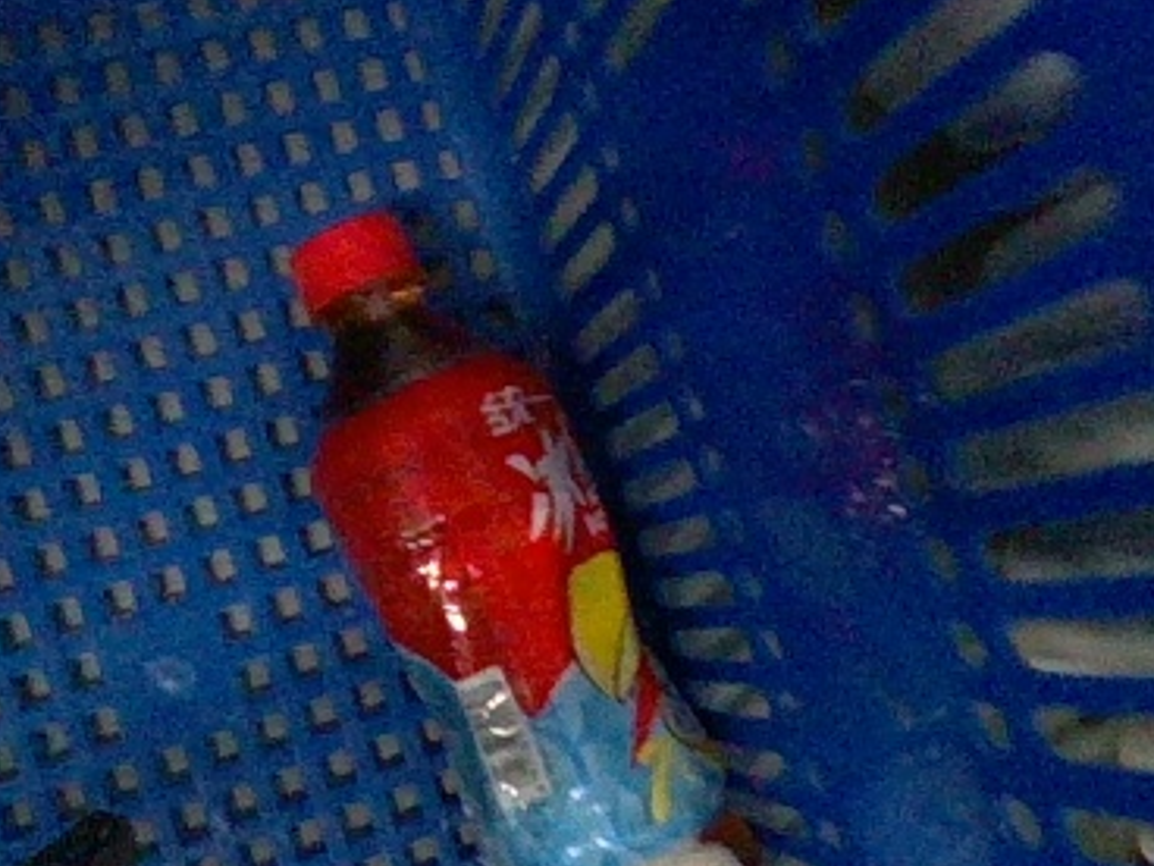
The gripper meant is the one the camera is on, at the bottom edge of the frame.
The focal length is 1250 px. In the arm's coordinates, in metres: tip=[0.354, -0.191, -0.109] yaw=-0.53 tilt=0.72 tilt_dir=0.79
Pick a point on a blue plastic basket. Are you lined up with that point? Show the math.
Blue plastic basket: pixel (32, 513)
Where the gripper would land if it went straight down: (353, 816)
Gap right in the picture ≈ -0.089 m
Gap up in the picture ≈ 0.079 m
Picture right, in the arm's axes = (cos(yaw), sin(yaw)) = (cos(-0.53), sin(-0.53)) = (0.863, -0.506)
Picture up, in the arm's axes = (-sin(yaw), cos(yaw)) = (0.506, 0.863)
Move = gap right × picture right + gap up × picture up = -0.089 × (0.863, -0.506) + 0.079 × (0.506, 0.863) = (-0.037, 0.113) m
New position = tip + move = (0.354, -0.191) + (-0.037, 0.113) = (0.317, -0.078) m
Distance to move = √((-0.037)² + 0.113²) = 0.119 m
Lined up (within 0.02 m)? 0.119 ≥ 0.02, so no
